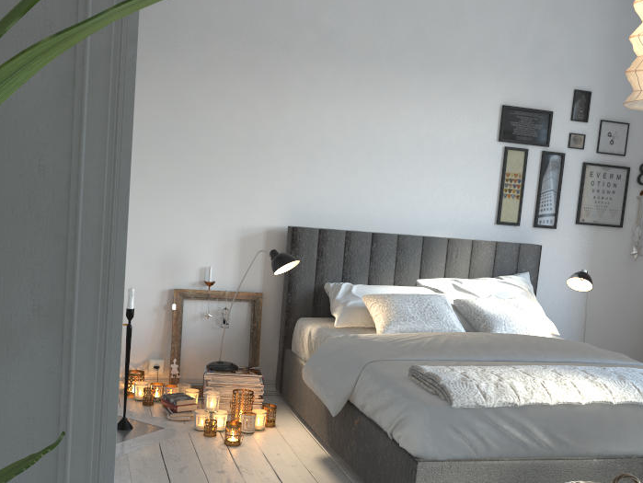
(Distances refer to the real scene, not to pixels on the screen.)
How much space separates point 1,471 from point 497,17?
16.5 ft

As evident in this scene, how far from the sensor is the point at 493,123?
529cm

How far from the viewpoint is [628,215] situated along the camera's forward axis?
563cm

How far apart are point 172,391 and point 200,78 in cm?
179

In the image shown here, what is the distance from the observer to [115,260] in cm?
105

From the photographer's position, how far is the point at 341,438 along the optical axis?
3741 millimetres

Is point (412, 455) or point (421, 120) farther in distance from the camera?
point (421, 120)

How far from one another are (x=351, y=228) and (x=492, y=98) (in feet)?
4.08

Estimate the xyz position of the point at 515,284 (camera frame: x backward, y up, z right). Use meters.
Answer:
(-5.03, -0.27, 1.20)

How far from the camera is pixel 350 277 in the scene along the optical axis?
194 inches

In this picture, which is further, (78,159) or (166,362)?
(166,362)

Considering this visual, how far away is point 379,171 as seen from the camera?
16.7 ft

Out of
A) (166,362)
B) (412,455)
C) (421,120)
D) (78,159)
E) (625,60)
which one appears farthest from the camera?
(625,60)

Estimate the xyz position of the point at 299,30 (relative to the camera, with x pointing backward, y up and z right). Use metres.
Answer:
(-4.90, 1.23, -0.13)

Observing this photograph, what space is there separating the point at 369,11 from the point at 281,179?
114cm

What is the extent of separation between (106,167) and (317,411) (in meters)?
3.23

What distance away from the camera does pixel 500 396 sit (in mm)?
3007

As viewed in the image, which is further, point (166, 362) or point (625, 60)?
point (625, 60)

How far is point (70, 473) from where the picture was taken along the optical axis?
41.6 inches

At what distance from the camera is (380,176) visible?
16.8 ft

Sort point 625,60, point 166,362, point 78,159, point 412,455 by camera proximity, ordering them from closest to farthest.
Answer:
point 78,159, point 412,455, point 166,362, point 625,60

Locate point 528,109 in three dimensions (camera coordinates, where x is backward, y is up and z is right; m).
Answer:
(-5.33, 0.85, 1.34)

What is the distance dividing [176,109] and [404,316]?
5.79ft
